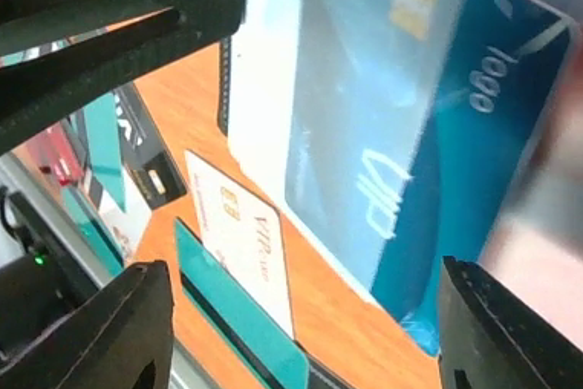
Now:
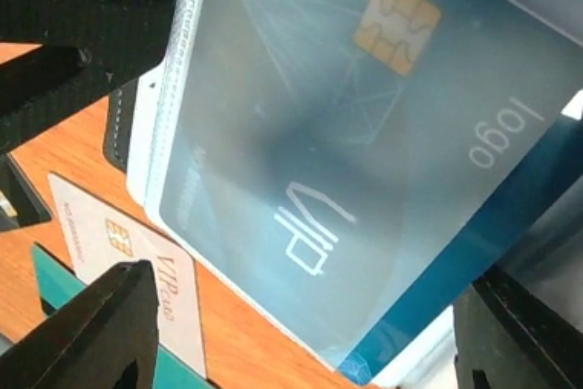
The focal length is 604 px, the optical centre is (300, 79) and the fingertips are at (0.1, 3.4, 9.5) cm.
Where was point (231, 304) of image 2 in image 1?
[311, 261]
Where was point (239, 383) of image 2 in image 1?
[317, 343]
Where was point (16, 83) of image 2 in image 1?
[139, 30]
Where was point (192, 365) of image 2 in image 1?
[283, 327]
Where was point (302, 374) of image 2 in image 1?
[361, 327]
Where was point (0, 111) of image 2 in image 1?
[127, 47]
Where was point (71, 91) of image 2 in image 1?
[173, 41]
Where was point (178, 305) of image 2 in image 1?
[271, 265]
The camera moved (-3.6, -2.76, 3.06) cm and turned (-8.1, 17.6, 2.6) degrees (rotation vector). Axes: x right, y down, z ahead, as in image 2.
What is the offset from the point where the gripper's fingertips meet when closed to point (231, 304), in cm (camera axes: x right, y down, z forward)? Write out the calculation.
In image 1: (311, 261)
Lens distortion: small
Without the rotation = (311, 261) rotated by (8.1, -17.6, -2.6) degrees = (130, 179)
Disparity in y = 179 - 304 = -125 px
Pixels from centre = 179 - 79 = 100 px
Depth = (focal length · move down - pixels from centre · move ahead) / disparity = (604 · (-2.76) - 100 · 3.06) / (-125) = (-1667.04 - 306) / (-125) = -1973.04 / (-125) = 15.8 cm
Right of the camera = (x - centre x) · depth / focal length = (231 - 300) · 15.8 / 604 = -1.8 cm
Down from the camera = (y - centre y) · depth / focal length = (304 - 79) · 15.8 / 604 = 5.9 cm
Offset = (right, down, depth) - fingertips = (-1.8, 5.9, 15.8) - (0.1, 3.4, 9.5) = (-1.9, 2.5, 6.3) cm
Between the fingers? no
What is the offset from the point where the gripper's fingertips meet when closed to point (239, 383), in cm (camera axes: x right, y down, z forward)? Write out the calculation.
In image 1: (317, 343)
Lens distortion: small
Without the rotation = (317, 343) rotated by (8.1, -17.6, -2.6) degrees = (141, 257)
Disparity in y = 257 - 383 = -126 px
Pixels from centre = 257 - 79 = 178 px
Depth = (focal length · move down - pixels from centre · move ahead) / disparity = (604 · (-2.76) - 178 · 3.06) / (-126) = (-1667.04 - 544.68) / (-126) = -2211.72 / (-126) = 17.6 cm
Right of the camera = (x - centre x) · depth / focal length = (239 - 300) · 17.6 / 604 = -1.8 cm
Down from the camera = (y - centre y) · depth / focal length = (383 - 79) · 17.6 / 604 = 8.9 cm
Offset = (right, down, depth) - fingertips = (-1.8, 8.9, 17.6) - (0.1, 3.4, 9.5) = (-1.9, 5.5, 8.1) cm
Between the fingers? no
